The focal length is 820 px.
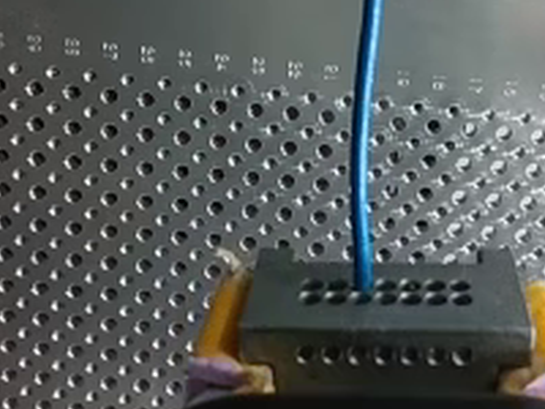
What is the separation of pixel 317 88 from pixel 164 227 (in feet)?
0.40

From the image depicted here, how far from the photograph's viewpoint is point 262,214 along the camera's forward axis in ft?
1.56

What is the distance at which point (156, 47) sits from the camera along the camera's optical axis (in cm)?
45.2

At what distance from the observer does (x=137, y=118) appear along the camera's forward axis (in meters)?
0.47

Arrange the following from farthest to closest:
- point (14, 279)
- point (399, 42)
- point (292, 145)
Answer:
point (14, 279) > point (292, 145) > point (399, 42)

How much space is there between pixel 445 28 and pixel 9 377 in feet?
1.11

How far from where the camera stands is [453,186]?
0.46 metres

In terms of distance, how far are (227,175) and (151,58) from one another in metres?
0.08

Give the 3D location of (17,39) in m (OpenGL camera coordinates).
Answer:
(-0.135, 0.088, -0.459)

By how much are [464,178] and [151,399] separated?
23.8 cm

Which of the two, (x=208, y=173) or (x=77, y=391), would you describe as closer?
(x=208, y=173)

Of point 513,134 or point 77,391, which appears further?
point 77,391

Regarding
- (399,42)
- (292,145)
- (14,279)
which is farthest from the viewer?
(14,279)

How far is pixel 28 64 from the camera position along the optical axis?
1.517ft

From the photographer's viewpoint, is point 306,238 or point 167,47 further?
point 306,238

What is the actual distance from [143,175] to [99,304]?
0.283 ft

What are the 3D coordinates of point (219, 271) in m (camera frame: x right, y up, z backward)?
(-0.031, -0.039, -0.493)

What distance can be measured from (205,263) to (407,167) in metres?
0.13

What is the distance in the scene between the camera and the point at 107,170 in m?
0.48

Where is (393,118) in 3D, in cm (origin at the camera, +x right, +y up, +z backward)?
(6.7, 4.8, -45.3)

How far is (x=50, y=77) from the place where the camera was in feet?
1.52

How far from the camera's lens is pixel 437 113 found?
44.6 cm

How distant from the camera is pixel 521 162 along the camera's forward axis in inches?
17.70
